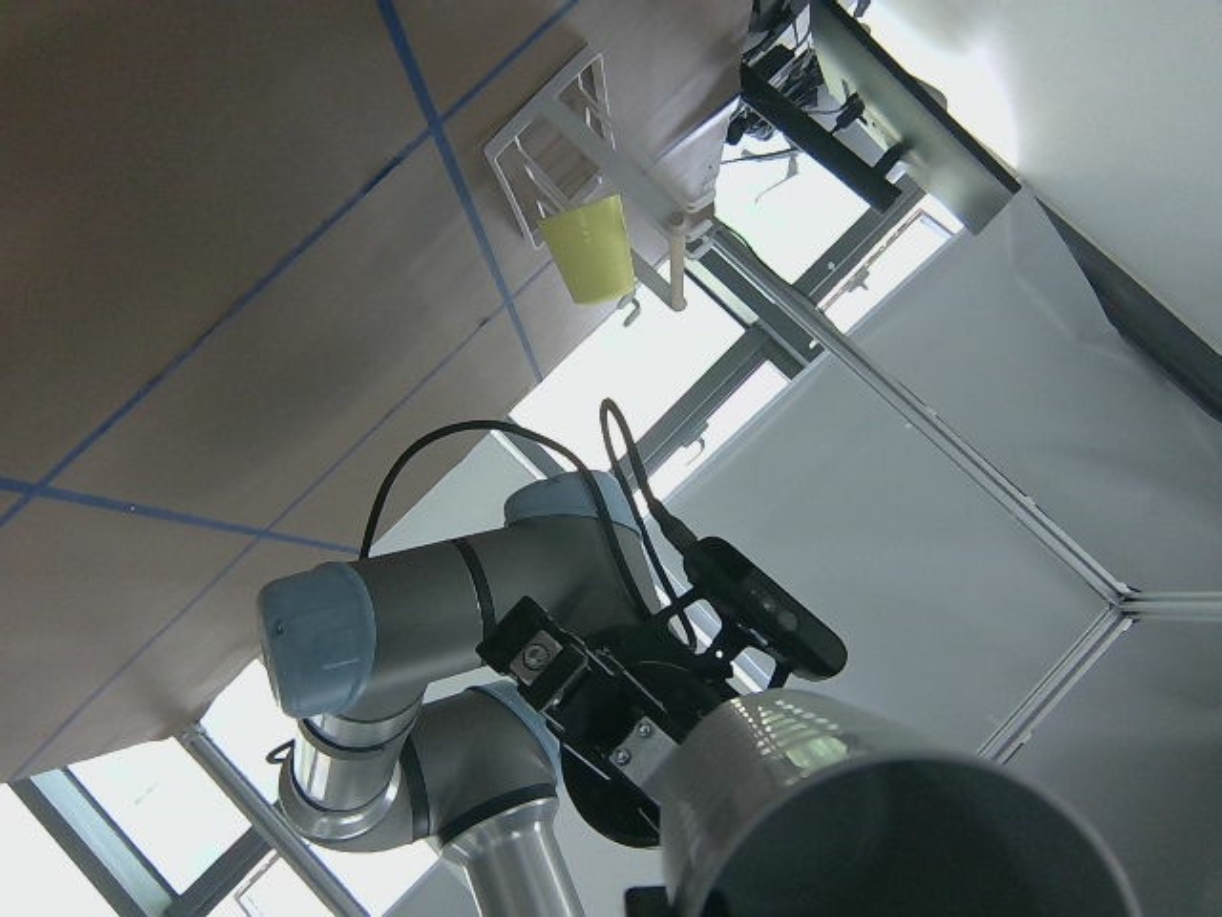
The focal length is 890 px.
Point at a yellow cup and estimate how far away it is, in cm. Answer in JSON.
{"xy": [587, 237], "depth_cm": 74.7}
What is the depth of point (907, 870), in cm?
21.0
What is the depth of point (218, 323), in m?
0.656
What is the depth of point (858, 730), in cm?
17.1
